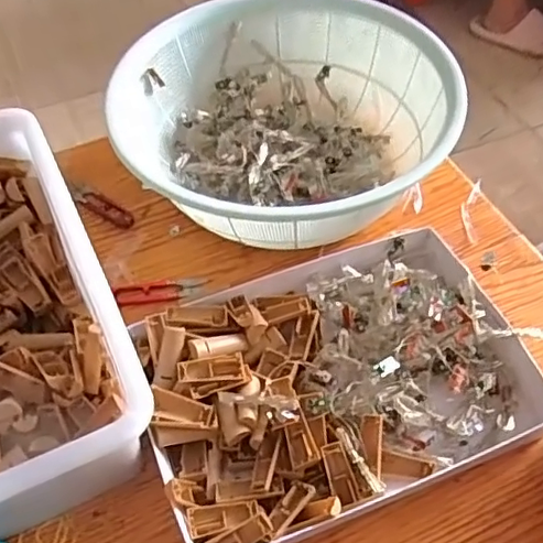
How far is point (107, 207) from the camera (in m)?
0.646
